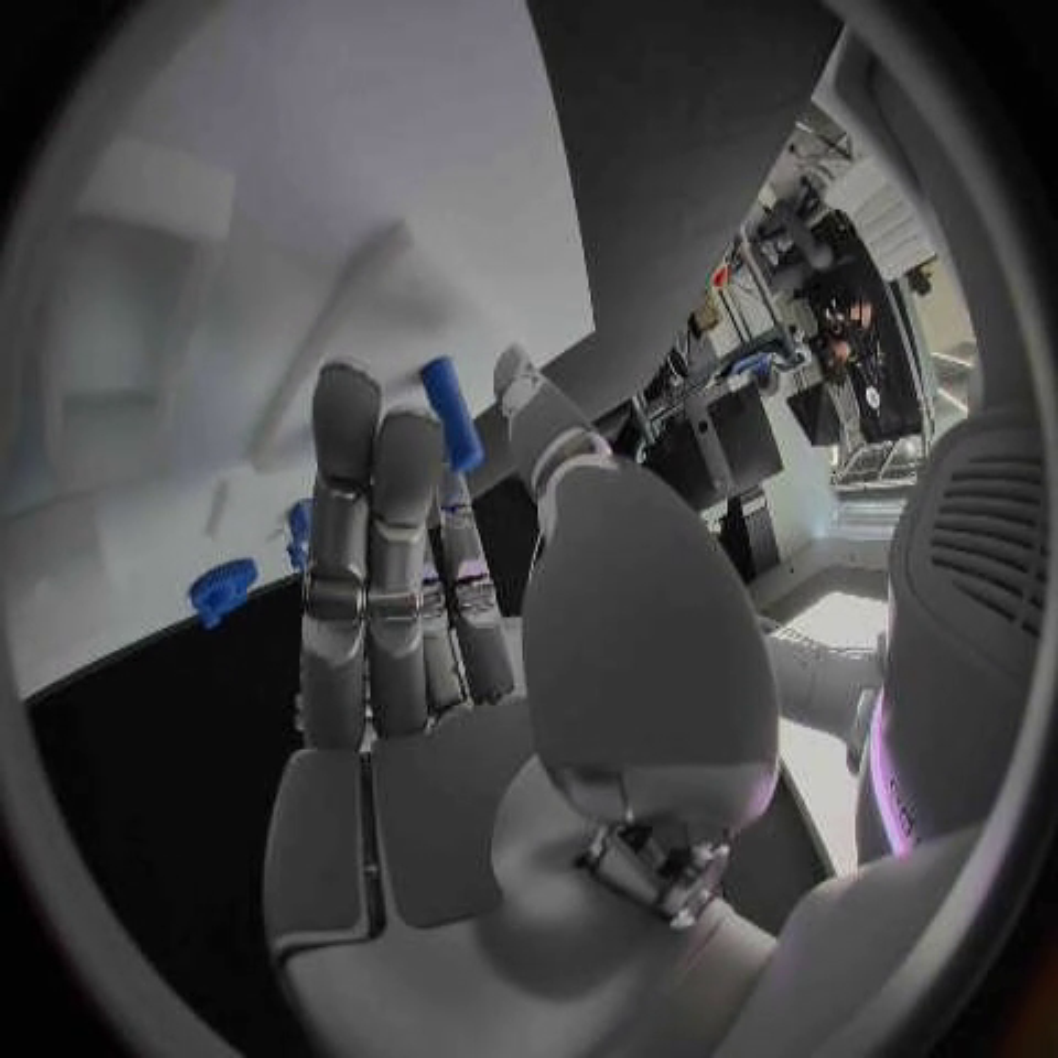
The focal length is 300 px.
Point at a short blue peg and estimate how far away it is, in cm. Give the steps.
Position in the image: (450, 411)
Opposite edges: (433, 361), (471, 471)
Span in pixels = √((471 − 433)² + (471 − 361)²) = 116 px
Physical span ≈ 4.6 cm
Depth = focal length × physical span / span in pixels = 300 × 4.6 / 116 = 11.9 cm
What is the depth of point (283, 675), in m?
0.544
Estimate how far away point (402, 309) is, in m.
0.091
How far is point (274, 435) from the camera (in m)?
0.100
